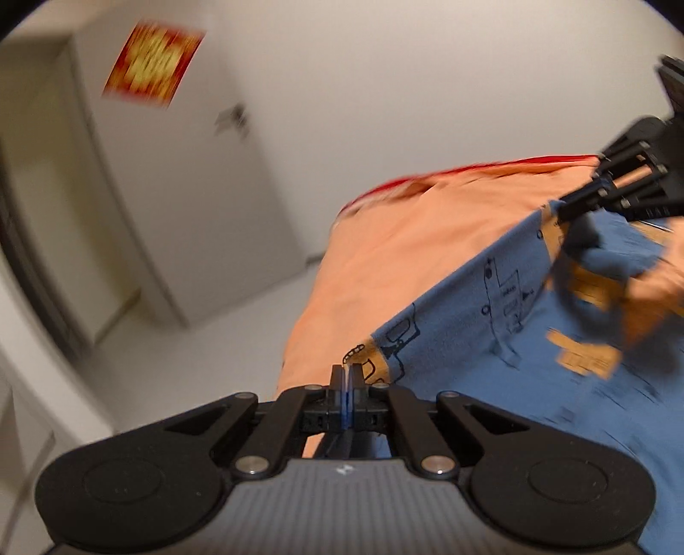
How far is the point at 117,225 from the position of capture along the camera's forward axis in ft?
5.501

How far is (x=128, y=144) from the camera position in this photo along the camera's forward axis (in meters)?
1.406

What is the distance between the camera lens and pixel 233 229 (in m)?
1.861

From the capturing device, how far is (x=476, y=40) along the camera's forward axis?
1.247m

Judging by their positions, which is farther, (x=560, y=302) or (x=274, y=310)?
(x=274, y=310)

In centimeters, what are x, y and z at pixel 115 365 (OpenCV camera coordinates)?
(-179.4, 52.2, 193.8)

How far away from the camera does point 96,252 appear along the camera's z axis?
8.015ft

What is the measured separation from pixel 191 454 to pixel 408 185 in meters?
0.821

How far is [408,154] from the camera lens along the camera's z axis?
171.4 cm

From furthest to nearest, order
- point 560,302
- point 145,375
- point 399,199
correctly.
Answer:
1. point 145,375
2. point 399,199
3. point 560,302

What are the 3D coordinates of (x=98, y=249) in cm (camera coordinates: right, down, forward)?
(-251.6, -49.0, 246.4)

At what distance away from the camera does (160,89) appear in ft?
4.370

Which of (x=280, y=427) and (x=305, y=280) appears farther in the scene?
(x=305, y=280)

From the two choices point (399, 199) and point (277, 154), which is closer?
point (399, 199)

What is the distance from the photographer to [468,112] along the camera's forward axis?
1506mm

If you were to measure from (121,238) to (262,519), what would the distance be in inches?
91.00

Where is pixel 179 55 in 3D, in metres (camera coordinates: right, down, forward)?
(-0.996, -1.433, 1.270)

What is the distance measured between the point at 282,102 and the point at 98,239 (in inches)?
93.14

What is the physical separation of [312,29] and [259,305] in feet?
5.732

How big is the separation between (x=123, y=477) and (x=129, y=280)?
351.7 centimetres

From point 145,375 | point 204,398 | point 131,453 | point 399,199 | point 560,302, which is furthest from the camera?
point 145,375

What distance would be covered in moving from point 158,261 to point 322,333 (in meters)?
1.840

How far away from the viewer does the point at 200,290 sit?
6.421 ft
